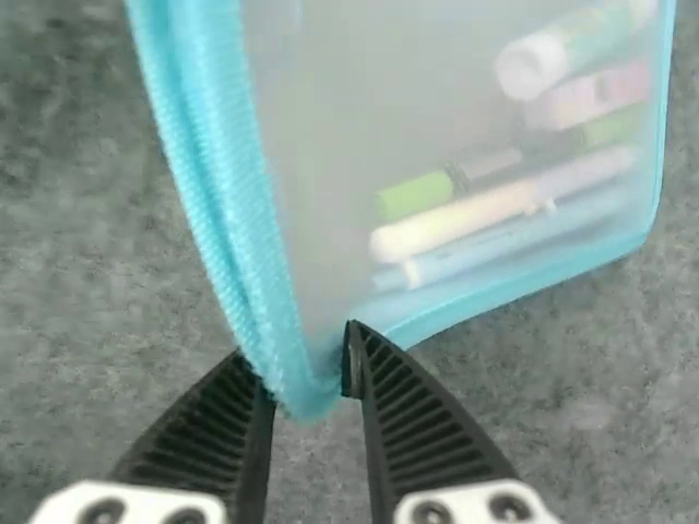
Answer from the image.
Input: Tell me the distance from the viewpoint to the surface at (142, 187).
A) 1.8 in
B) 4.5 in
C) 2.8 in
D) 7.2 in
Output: D
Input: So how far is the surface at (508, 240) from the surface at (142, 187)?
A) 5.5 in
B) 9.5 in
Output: A
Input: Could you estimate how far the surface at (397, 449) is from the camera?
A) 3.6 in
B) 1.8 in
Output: A
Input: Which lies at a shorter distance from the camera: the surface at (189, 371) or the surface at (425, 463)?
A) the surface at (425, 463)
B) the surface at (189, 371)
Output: A
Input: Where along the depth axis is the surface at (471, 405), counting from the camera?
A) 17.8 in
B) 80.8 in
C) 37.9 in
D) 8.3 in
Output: D
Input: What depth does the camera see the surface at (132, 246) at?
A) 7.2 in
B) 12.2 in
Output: A
